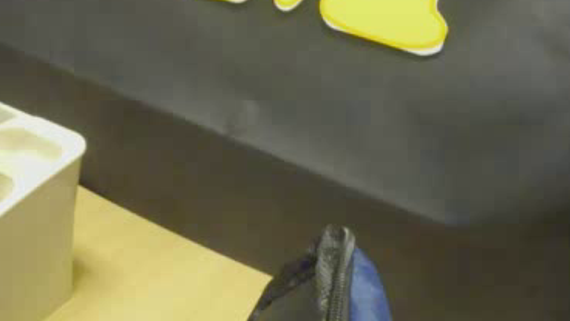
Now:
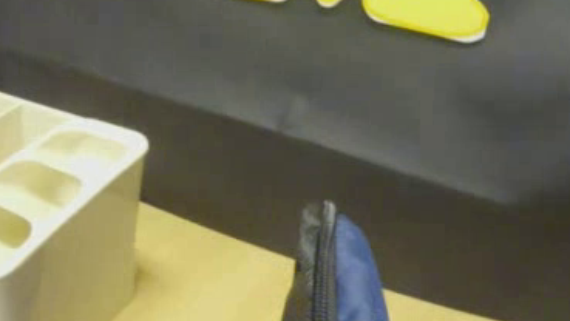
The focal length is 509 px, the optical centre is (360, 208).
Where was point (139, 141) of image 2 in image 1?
[78, 142]
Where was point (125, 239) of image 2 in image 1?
[61, 239]
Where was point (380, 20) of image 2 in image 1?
[337, 28]
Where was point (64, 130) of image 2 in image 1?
[8, 127]
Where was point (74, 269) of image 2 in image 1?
[5, 269]
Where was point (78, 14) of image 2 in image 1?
[46, 5]
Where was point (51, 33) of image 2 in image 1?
[22, 22]
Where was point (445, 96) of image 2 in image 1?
[395, 109]
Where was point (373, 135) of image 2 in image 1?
[319, 145]
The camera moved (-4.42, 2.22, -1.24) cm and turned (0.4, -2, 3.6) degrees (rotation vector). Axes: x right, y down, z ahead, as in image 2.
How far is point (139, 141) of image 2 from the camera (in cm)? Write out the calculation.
Match in image 1: (78, 142)
Lens distortion: too large to triangulate
Estimated depth: about 44.2 cm
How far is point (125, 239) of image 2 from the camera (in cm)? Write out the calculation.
Match in image 1: (61, 239)
Lens distortion: too large to triangulate
Estimated depth: about 44.7 cm
